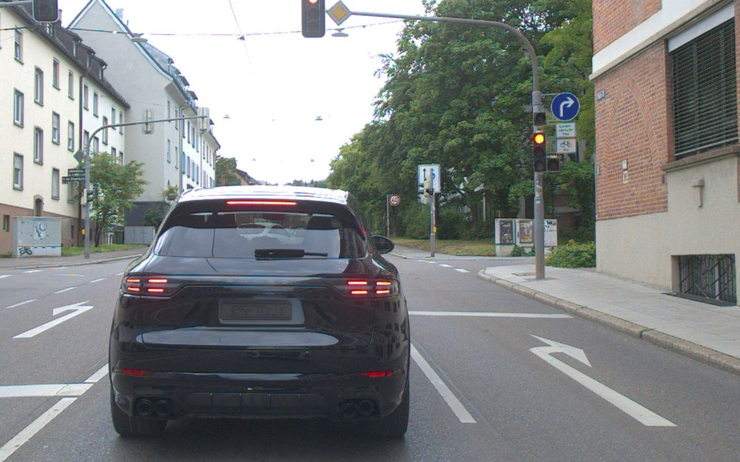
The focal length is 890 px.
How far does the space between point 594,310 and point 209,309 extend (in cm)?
953

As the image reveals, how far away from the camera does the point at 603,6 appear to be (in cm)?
1973

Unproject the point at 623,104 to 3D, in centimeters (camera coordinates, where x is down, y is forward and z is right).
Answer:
(-252, 1883, 527)

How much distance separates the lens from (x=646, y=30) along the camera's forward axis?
17278mm

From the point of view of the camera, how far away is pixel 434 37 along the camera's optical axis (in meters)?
43.3

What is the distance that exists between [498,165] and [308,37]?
881 inches

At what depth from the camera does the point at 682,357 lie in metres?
10.0

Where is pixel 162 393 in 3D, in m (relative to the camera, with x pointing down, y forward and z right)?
(0.92, 5.28, -1.23)

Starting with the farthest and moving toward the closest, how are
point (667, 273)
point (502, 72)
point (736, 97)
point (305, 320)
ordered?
point (502, 72) → point (667, 273) → point (736, 97) → point (305, 320)

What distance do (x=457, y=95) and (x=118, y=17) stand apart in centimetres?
3489

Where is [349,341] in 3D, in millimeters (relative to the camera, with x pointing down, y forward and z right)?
(637, 5446, -125)

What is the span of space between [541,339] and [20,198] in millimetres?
35996

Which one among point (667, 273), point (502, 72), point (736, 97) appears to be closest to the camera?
point (736, 97)

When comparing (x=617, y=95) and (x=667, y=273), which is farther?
(x=617, y=95)

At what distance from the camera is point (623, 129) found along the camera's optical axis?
61.6 feet

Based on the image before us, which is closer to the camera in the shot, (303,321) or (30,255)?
(303,321)

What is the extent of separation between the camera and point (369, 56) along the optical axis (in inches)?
2186

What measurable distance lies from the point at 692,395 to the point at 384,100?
5563 centimetres

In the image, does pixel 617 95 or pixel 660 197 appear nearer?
pixel 660 197

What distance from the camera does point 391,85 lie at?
53.9 metres

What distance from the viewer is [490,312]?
1418 centimetres

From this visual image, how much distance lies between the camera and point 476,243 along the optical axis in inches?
1722

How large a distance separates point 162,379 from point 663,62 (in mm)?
13534
